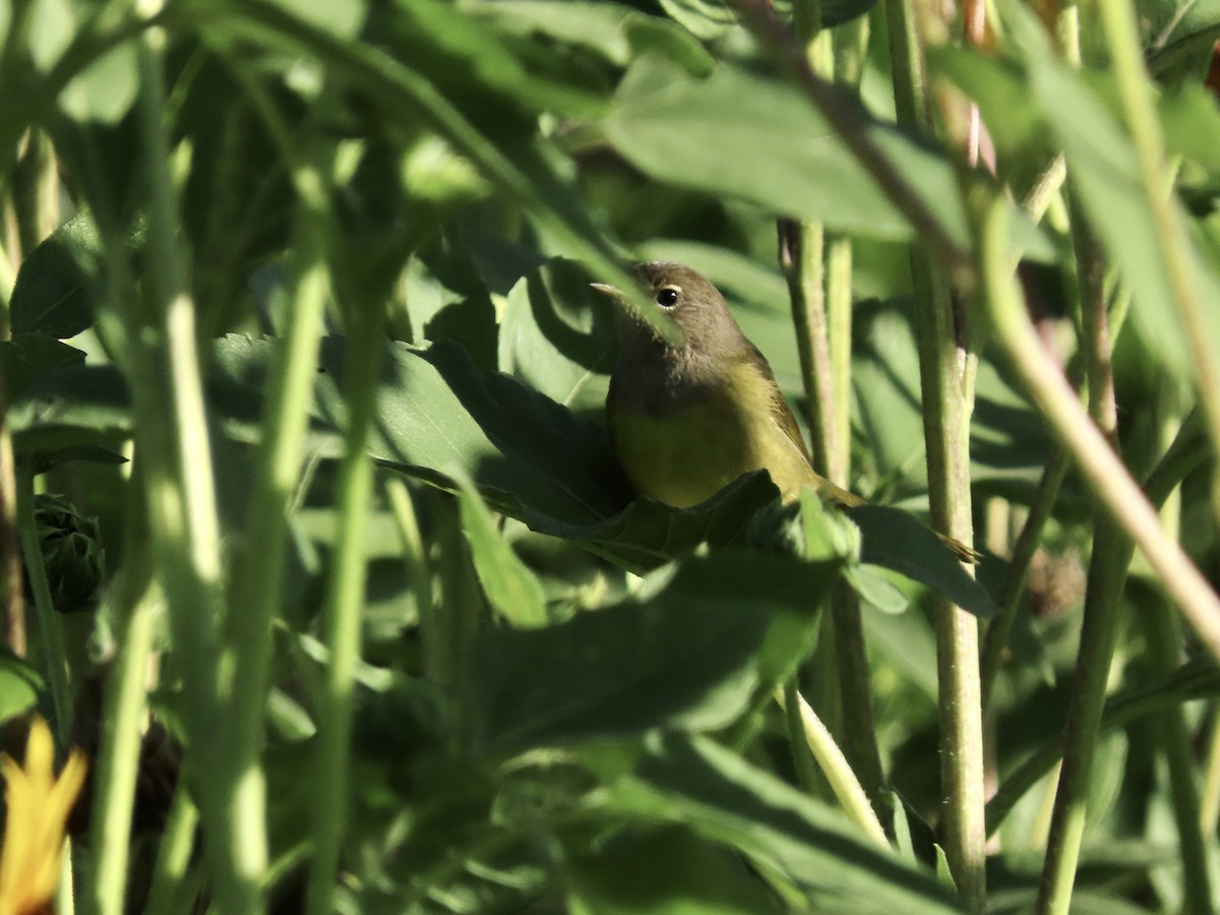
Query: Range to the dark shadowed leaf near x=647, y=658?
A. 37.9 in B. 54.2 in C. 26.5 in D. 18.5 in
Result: C
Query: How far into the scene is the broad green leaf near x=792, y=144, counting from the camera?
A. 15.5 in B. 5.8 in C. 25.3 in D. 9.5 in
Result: C
